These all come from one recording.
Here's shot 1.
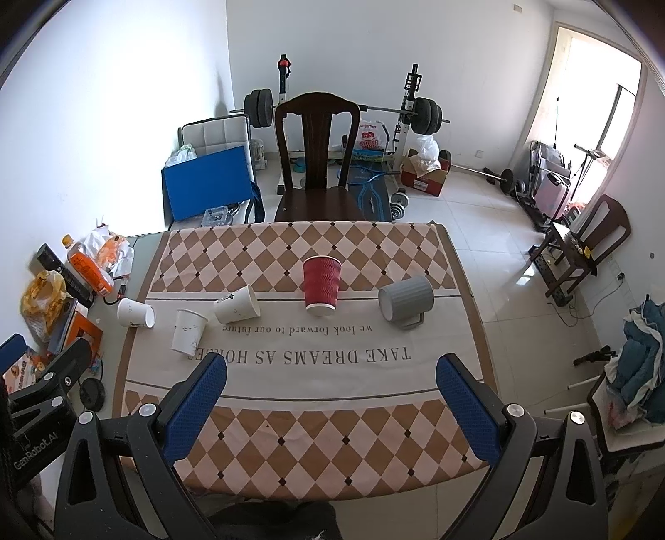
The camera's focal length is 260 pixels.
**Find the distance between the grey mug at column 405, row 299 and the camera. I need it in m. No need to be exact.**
0.52 meters

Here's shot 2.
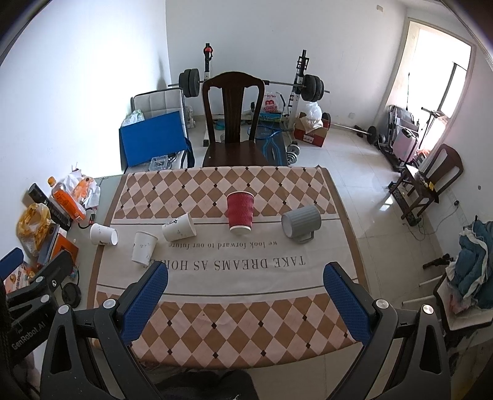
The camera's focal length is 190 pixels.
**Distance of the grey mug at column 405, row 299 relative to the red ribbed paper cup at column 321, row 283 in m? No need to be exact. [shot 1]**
0.18 meters

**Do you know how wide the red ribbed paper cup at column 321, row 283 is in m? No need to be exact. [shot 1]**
0.08 meters

